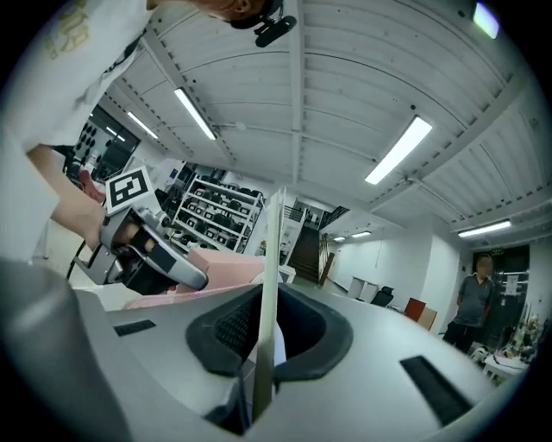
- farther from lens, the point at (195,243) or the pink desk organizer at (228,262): point at (195,243)
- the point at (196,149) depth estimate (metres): 3.83
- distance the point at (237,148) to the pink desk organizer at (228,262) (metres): 3.54
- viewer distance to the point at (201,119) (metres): 1.85
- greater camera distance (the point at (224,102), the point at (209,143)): point at (209,143)
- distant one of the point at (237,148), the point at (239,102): point at (237,148)
